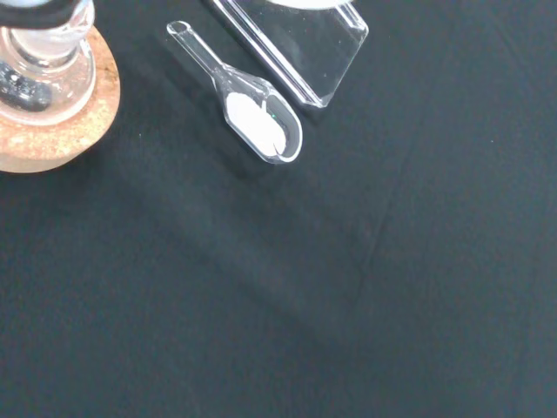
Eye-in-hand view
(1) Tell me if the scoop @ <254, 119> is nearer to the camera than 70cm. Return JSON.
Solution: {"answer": true}
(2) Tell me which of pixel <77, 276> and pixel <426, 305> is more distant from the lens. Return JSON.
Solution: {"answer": "pixel <426, 305>"}
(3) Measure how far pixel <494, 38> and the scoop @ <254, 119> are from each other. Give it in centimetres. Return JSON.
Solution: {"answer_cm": 36.4}
